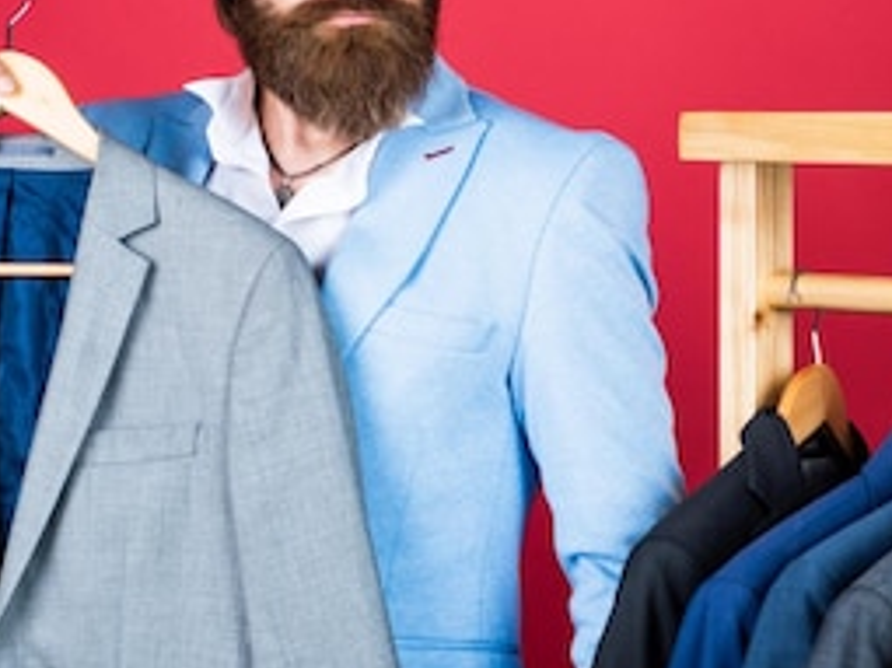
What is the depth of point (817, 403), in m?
2.401
